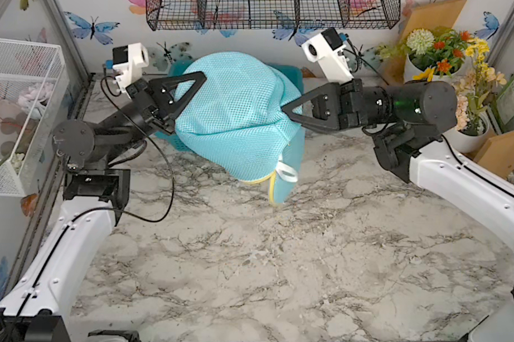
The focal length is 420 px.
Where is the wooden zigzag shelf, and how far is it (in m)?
(442, 15), 0.999 m
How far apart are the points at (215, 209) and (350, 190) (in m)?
0.322
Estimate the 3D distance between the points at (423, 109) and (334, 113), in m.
0.112
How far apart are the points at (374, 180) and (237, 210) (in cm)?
34.0
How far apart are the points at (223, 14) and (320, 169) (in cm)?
47.8
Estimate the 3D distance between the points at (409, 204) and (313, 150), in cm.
26.2
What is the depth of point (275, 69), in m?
0.622
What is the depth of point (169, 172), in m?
1.032
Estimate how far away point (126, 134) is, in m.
0.599
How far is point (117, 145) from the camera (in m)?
0.601
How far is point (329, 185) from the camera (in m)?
1.006
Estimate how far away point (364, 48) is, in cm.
118.1
